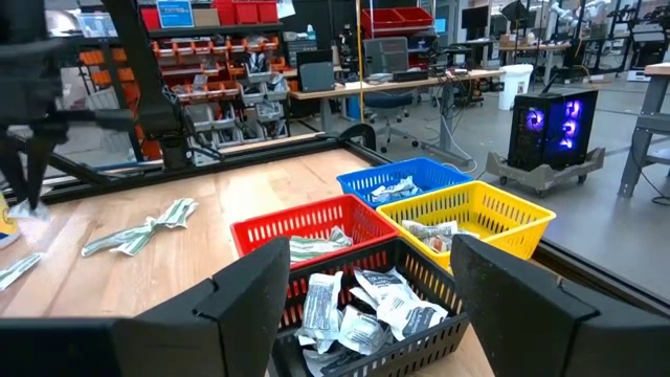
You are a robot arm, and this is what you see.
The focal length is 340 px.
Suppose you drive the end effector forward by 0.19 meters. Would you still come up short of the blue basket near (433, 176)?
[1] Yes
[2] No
[1] Yes
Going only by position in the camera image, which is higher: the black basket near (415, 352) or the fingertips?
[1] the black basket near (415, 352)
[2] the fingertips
[2] the fingertips
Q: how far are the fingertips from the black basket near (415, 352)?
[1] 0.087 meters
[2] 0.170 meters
[2] 0.170 meters
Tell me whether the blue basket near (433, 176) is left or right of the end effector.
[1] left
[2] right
[2] right
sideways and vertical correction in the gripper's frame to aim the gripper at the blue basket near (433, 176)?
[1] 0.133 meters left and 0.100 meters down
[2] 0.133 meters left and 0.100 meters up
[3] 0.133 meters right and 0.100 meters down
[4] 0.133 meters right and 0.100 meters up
[3] 0.133 meters right and 0.100 meters down
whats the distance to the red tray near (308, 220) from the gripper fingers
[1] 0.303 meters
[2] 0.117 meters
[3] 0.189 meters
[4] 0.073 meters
[1] 0.303 meters
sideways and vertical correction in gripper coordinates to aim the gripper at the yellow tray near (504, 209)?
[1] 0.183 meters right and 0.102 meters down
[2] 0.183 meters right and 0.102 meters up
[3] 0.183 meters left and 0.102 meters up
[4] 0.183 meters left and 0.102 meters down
[1] 0.183 meters right and 0.102 meters down
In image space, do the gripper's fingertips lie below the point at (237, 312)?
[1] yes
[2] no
[2] no
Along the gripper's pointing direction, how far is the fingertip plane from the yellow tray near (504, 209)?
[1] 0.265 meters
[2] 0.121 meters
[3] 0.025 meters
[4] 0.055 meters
[1] 0.265 meters
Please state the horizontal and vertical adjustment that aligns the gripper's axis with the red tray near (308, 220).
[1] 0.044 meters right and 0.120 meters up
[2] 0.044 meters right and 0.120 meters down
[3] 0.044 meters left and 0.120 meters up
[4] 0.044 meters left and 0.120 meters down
[4] 0.044 meters left and 0.120 meters down
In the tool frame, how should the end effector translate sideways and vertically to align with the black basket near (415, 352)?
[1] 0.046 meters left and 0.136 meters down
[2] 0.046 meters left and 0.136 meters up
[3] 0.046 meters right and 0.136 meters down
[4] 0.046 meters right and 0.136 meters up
[3] 0.046 meters right and 0.136 meters down
